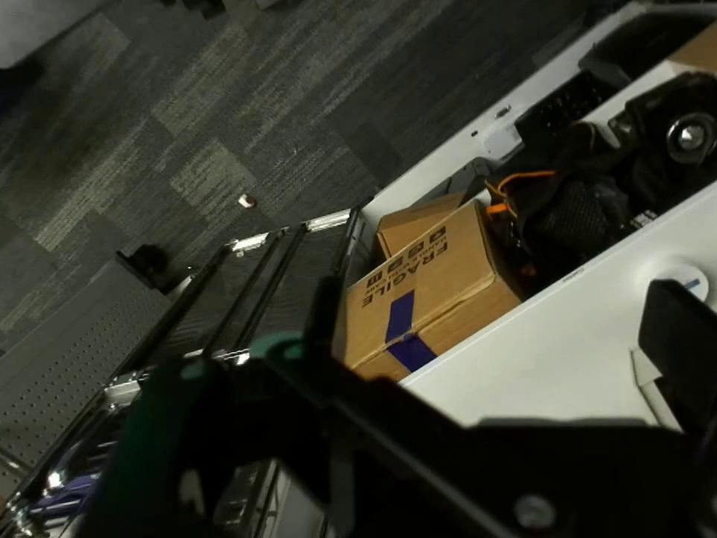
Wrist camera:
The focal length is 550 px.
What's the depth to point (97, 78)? Depth: 1.685 m.
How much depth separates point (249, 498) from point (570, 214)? Roughly 0.136 m farther from the camera.
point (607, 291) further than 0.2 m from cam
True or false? True
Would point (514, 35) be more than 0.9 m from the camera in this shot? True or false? True
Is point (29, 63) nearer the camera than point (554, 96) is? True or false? False
